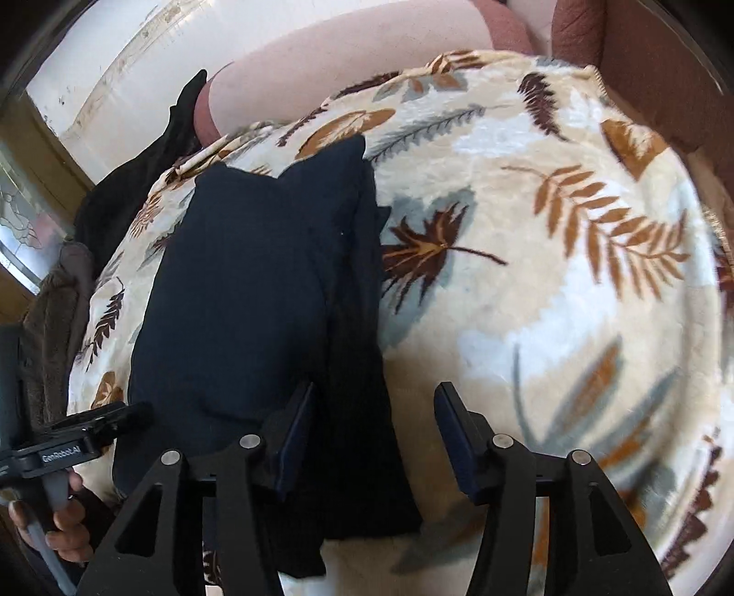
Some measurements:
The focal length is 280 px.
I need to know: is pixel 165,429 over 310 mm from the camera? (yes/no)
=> No.
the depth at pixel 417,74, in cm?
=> 35.4
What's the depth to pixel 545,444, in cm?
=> 10.4
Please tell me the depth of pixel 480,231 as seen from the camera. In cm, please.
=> 18.1
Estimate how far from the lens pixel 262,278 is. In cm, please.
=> 16.1
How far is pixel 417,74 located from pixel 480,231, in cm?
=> 39.3
